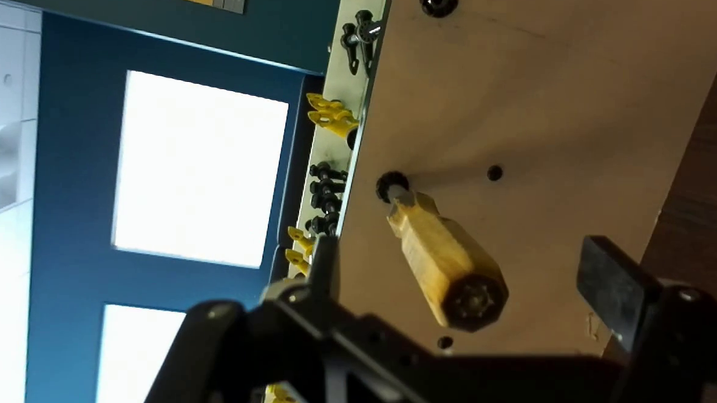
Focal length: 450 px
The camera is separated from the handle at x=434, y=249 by 0.7 feet.
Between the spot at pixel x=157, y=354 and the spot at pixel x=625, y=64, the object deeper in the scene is the spot at pixel x=157, y=354.
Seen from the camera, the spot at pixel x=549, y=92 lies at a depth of 1.2 feet.
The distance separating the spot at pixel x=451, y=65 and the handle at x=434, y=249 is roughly 0.6 feet.
